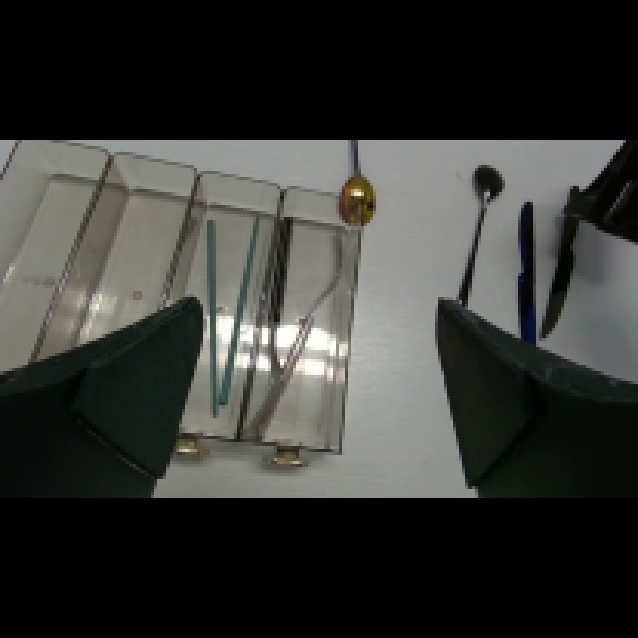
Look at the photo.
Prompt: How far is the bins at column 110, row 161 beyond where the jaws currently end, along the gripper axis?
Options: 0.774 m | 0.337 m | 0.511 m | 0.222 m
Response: 0.222 m

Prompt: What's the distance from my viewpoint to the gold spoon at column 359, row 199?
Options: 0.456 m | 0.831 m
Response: 0.456 m

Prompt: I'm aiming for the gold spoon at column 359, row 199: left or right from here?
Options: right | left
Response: right

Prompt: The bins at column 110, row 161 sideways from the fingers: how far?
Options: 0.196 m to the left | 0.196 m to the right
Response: 0.196 m to the left

